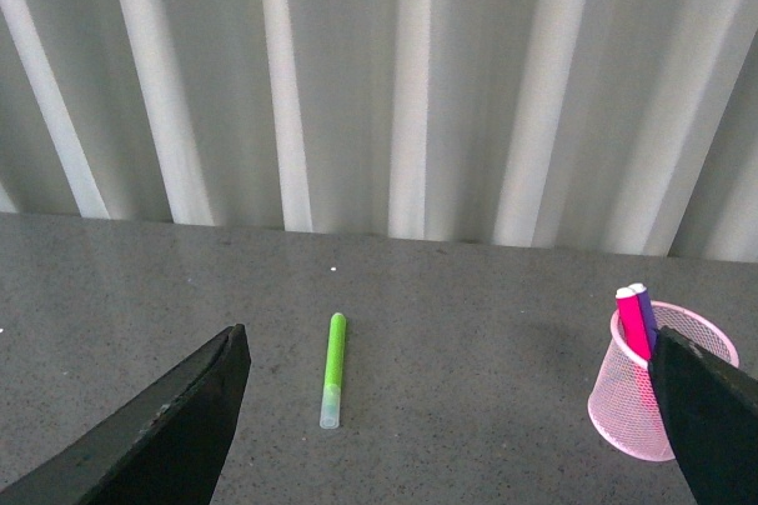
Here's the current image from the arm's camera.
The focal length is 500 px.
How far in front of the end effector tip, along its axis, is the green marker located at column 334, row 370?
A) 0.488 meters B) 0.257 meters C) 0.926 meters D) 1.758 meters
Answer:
B
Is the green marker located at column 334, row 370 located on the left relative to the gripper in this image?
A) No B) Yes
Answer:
B
